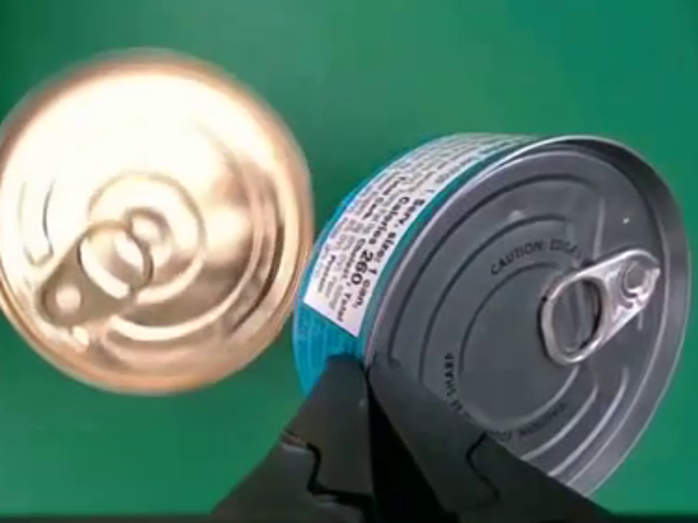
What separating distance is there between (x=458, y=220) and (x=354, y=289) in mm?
24

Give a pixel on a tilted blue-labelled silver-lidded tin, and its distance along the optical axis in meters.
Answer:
(520,298), 0.129 meters

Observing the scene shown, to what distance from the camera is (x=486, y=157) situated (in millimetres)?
122

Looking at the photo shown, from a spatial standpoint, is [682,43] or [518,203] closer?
[518,203]

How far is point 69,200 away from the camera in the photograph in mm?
152

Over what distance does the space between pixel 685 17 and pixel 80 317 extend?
0.219 m

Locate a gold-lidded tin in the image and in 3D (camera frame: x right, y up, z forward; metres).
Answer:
[146, 224], at (-0.053, 0.010, 0.155)

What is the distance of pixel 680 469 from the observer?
238mm

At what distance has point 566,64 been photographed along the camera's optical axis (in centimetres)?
21.5

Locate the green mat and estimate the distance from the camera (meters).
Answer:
(259, 8), 0.197 meters

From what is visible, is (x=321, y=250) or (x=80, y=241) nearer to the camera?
(x=321, y=250)

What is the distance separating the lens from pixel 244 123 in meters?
0.158

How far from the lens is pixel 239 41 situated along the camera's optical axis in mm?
197

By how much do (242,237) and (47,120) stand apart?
5.7 centimetres

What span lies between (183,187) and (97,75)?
35mm

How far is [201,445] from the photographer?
0.686 feet

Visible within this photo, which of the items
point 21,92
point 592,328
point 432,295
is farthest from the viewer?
point 21,92

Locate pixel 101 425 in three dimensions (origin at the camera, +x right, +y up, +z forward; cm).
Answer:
(-8.6, -5.7, 20.4)

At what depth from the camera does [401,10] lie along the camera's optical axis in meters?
0.204

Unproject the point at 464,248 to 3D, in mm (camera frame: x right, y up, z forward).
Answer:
(22, 2, 120)
